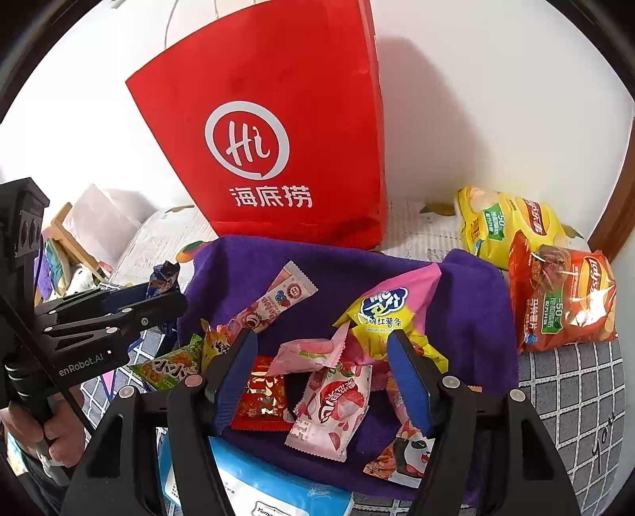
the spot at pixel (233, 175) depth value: 22.1 cm
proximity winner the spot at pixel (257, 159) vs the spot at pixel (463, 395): The spot at pixel (463, 395)
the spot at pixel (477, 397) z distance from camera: 6.5 cm
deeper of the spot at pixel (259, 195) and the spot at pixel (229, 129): The spot at pixel (259, 195)
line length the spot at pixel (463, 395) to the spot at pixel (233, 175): 24.9 cm
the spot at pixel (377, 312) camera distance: 17.5 cm
